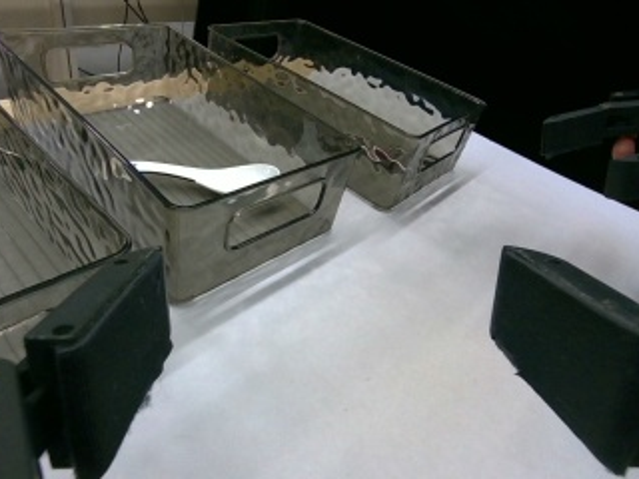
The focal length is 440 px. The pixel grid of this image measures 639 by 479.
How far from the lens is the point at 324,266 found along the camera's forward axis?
32.0 cm

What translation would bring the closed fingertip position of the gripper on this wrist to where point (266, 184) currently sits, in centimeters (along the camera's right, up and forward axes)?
(-3.4, 3.9, 13.2)

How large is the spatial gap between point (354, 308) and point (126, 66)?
1.068ft

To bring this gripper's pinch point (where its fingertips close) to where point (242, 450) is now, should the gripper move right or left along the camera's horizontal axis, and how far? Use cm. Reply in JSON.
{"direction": "left", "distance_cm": 4.1}

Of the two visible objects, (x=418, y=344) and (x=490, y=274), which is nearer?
(x=418, y=344)

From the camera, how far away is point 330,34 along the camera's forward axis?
530mm

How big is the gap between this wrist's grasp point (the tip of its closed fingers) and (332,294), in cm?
18.9

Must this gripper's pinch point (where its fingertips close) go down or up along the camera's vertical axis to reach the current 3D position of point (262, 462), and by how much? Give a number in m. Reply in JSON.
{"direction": "down", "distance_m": 0.099}

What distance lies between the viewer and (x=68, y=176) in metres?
0.212

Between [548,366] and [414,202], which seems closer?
[548,366]

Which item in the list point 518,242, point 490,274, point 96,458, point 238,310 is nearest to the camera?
point 96,458

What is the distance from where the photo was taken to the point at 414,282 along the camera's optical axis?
331mm

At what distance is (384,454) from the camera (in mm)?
223

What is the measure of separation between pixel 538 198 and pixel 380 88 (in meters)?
0.215

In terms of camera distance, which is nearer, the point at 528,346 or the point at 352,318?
the point at 528,346

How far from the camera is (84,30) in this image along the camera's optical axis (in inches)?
14.45

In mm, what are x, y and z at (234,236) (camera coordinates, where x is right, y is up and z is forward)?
(-63, 2, 317)

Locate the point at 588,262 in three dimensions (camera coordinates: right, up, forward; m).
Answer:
(0.246, -0.021, 0.409)

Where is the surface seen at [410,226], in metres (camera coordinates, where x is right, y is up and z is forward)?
(0.079, 0.011, 0.385)

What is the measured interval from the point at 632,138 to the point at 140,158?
371mm

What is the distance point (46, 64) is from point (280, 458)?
0.369 m

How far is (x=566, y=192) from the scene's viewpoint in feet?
1.689

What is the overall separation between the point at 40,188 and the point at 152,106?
22.7cm

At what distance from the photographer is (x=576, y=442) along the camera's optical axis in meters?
0.256

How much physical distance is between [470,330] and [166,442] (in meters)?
0.208

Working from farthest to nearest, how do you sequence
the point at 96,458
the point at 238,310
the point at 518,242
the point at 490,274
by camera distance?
the point at 518,242 > the point at 490,274 > the point at 238,310 > the point at 96,458

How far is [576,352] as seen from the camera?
2.64 inches
